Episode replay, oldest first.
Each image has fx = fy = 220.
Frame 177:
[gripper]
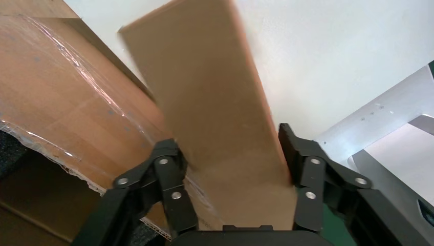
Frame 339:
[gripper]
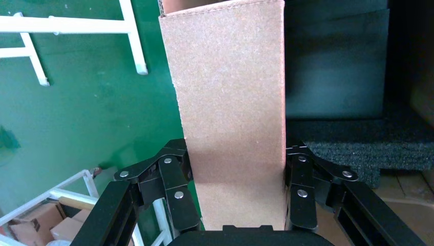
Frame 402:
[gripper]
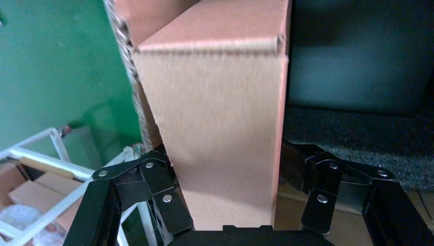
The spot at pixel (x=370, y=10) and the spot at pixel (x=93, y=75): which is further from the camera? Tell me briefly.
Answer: The spot at pixel (x=93, y=75) is deeper.
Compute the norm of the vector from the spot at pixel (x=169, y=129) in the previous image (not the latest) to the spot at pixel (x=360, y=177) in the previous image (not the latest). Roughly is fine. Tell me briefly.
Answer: That's roughly 53 inches.
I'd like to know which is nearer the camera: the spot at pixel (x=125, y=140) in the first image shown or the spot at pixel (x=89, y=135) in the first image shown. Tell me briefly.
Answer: The spot at pixel (x=89, y=135) in the first image shown, I think.
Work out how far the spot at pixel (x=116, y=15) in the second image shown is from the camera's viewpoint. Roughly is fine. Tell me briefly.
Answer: Around 47 inches.
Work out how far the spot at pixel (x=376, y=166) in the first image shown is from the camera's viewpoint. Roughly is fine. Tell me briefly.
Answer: The depth is 31 inches.
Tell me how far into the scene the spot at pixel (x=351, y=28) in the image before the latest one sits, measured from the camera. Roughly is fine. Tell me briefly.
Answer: 13 inches from the camera.
